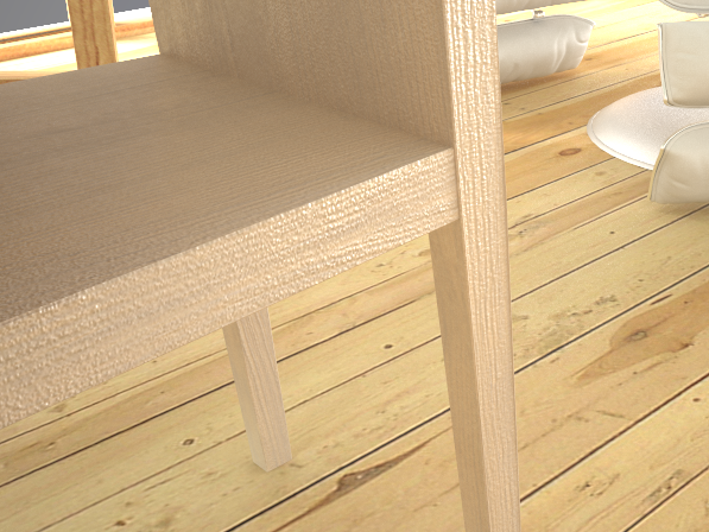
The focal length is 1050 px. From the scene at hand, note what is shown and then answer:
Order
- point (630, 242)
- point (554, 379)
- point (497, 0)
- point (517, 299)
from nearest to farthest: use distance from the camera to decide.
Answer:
point (554, 379)
point (517, 299)
point (630, 242)
point (497, 0)

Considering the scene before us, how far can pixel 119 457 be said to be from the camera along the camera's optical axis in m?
1.13

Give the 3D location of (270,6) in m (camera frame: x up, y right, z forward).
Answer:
(0.18, -0.06, 0.74)

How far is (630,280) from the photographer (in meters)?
1.42

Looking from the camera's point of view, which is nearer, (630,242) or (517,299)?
(517,299)

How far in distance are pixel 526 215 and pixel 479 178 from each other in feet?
3.27

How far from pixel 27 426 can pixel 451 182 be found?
0.71 meters

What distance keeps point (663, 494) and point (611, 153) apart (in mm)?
972

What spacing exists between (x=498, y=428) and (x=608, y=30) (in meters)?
2.18

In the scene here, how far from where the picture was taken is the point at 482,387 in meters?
0.74

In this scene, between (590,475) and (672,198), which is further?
(672,198)

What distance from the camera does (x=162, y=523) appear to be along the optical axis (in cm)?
103

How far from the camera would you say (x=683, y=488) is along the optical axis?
40.2 inches

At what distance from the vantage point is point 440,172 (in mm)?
640

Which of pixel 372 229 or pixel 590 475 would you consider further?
pixel 590 475

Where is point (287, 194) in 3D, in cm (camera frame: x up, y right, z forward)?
(4, -4, 59)

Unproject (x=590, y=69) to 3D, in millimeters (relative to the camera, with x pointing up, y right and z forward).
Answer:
(456, 549, 2396)

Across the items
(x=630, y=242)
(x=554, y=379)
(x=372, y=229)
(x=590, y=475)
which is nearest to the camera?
(x=372, y=229)

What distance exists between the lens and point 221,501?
1.05m

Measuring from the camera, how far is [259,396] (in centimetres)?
105

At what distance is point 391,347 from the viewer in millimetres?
1297

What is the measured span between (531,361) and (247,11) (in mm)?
641

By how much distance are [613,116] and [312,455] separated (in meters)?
1.12
